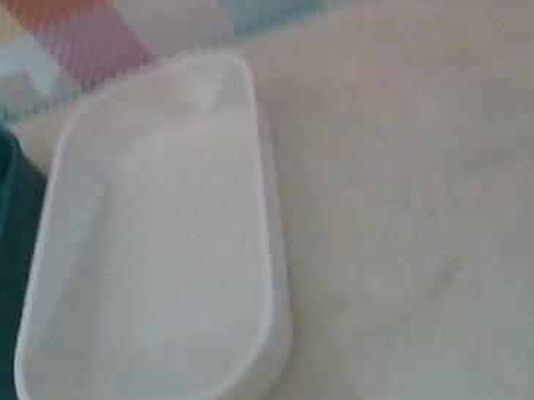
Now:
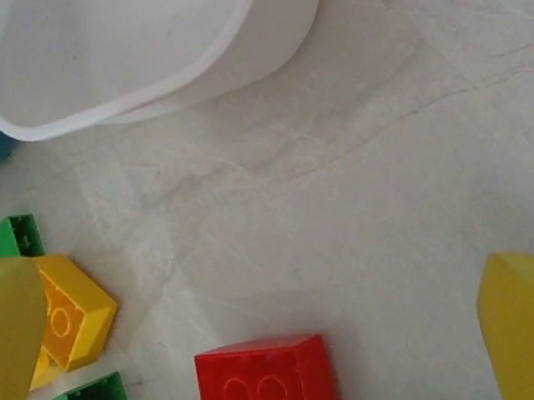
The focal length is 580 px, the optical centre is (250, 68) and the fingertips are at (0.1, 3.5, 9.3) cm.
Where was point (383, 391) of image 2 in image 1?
out of view
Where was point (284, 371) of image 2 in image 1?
out of view
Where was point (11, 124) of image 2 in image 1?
out of view
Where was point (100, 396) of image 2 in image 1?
out of view
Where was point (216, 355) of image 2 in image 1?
out of view
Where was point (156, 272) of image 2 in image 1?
out of view
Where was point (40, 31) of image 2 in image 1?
[67, 336]
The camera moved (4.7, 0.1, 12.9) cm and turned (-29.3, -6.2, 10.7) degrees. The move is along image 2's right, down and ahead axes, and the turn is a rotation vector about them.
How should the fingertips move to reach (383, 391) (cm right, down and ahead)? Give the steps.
In image 1: out of view, so can't triangulate
Depth by eye ≈ 20.6 cm
Right of the camera = (x - centre x) × depth / focal length = (383 - 250) × 20.6 / 580 = 4.7 cm
Down from the camera = (y - centre y) × depth / focal length = (391 - 68) × 20.6 / 580 = 11.5 cm
Offset = (right, down, depth) - fingertips = (4.7, 11.5, 20.6) - (0.1, 3.5, 9.3) = (4.6, 8.0, 11.3) cm
Would closing now pinch that exact spot? no
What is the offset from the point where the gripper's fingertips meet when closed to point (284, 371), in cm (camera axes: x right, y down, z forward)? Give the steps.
In image 1: out of view, so can't triangulate
Depth by eye ≈ 20.4 cm
Right of the camera = (x - centre x) × depth / focal length = (284 - 250) × 20.4 / 580 = 1.2 cm
Down from the camera = (y - centre y) × depth / focal length = (371 - 68) × 20.4 / 580 = 10.7 cm
Offset = (right, down, depth) - fingertips = (1.2, 10.7, 20.4) - (0.1, 3.5, 9.3) = (1.1, 7.2, 11.1) cm
Would closing now pinch that exact spot? no
